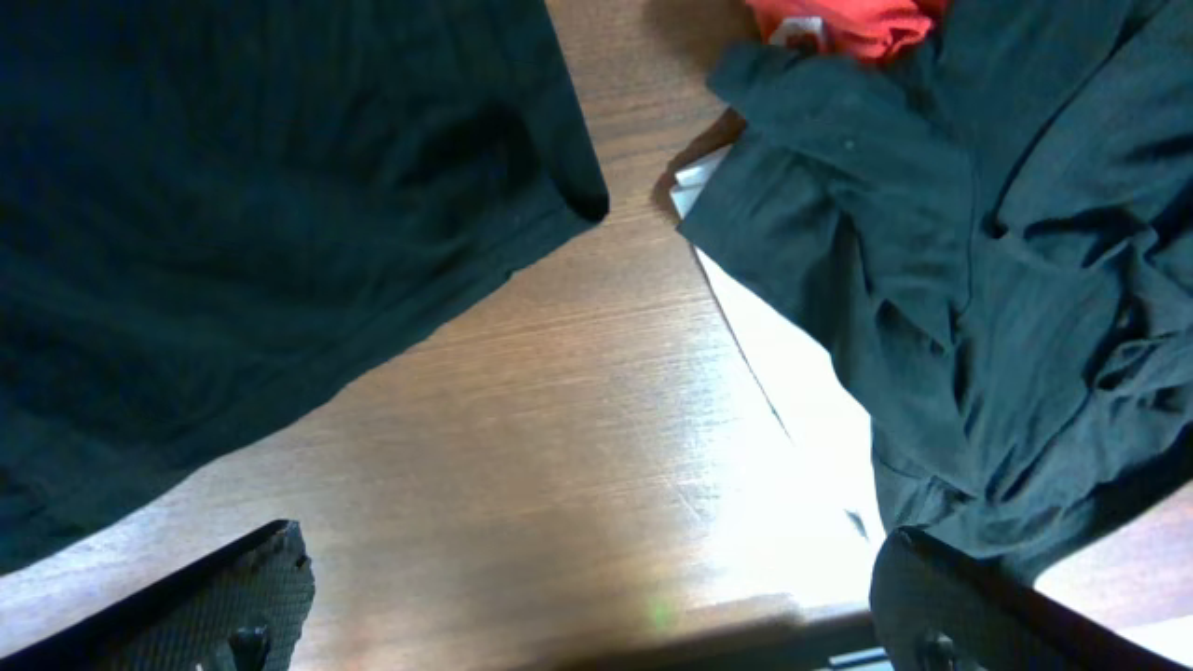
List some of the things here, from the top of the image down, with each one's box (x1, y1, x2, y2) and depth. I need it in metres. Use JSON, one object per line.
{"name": "dark green cloth", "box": [680, 0, 1193, 580], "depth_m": 0.258}
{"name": "dark green cloth", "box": [0, 0, 608, 572], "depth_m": 0.269}

